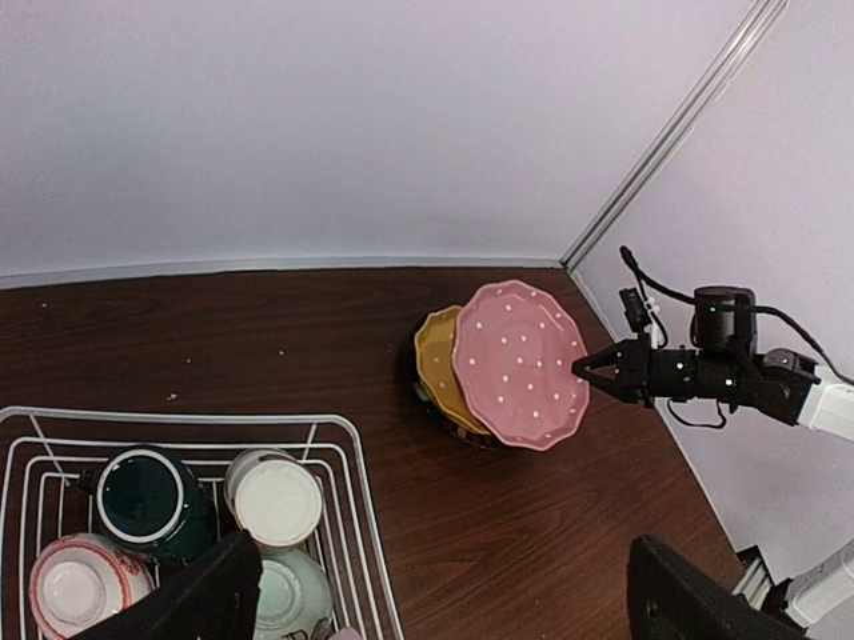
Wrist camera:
left or right: which way does the dish rack @ (351, 560) go to reach the dark green cup?
Answer:
left
In this photo, is the plate @ (517, 347) on the right or the left side of the gripper?
Answer:
right
Say the robot moves its gripper 8.5 centimetres forward in the direction it's pointing. Would the fingertips end up short of where they'd be level with the dish rack @ (351, 560)? Yes or no?
Answer:
yes
